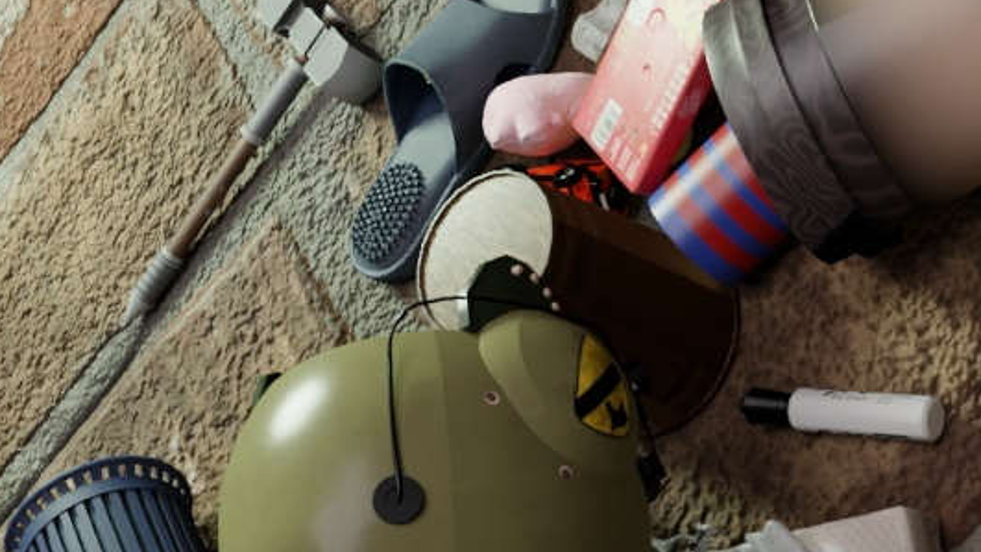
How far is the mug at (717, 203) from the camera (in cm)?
103.9
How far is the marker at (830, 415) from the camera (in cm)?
96.2
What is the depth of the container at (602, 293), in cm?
101.6
